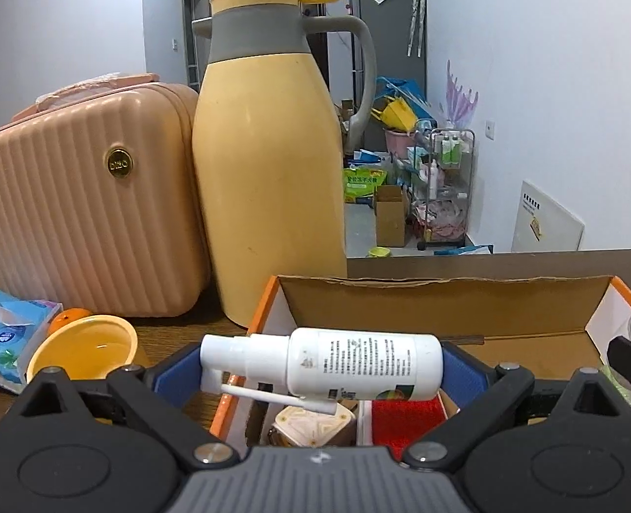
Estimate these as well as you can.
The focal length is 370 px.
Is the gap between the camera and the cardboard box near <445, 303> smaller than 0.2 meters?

no

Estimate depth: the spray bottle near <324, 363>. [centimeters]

about 13.2 centimeters

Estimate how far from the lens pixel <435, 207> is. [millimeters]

about 1943 millimeters

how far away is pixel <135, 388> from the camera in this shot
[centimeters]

about 8.2 centimeters

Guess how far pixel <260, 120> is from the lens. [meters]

about 0.273 meters

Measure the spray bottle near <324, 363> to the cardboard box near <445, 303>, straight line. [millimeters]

about 204 millimeters

